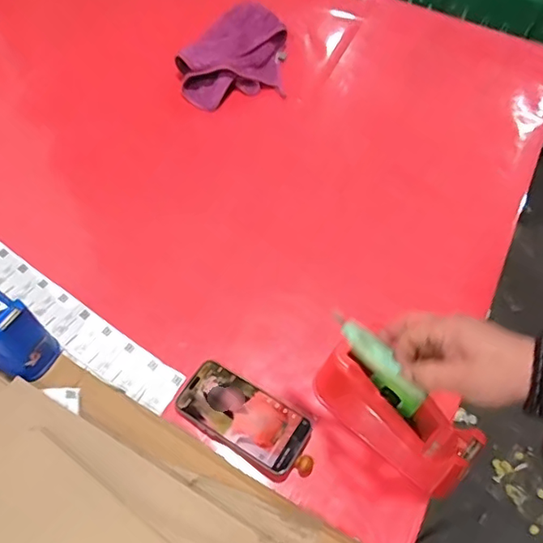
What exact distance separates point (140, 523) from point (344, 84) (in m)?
0.843

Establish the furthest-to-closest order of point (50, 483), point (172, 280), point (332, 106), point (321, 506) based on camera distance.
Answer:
point (332, 106) → point (172, 280) → point (321, 506) → point (50, 483)

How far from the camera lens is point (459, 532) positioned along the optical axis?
4.323ft

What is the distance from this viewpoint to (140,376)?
2.253 feet

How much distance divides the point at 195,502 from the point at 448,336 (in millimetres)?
325

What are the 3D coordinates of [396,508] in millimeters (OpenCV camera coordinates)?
(148, 280, 629)

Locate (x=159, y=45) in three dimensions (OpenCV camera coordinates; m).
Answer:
(-0.240, -0.483, 1.136)

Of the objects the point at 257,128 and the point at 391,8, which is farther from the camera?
the point at 391,8

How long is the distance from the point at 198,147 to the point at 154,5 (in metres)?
0.471

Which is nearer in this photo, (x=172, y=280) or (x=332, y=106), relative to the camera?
(x=172, y=280)

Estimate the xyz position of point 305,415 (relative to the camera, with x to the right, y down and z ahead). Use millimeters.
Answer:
(43, 182, 674)

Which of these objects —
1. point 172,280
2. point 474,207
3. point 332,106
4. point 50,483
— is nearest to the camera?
point 50,483

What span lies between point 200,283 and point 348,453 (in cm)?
31.6

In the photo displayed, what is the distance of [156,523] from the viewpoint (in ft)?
1.816

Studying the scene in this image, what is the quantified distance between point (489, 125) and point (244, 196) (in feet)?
1.484

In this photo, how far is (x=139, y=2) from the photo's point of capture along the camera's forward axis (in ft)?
3.860

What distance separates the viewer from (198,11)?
45.22 inches

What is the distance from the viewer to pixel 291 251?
84.4cm

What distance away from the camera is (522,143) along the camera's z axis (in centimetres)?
94.5

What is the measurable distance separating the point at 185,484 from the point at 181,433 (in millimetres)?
63

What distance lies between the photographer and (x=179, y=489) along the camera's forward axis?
58.4 cm

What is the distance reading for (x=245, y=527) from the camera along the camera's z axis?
22.39 inches
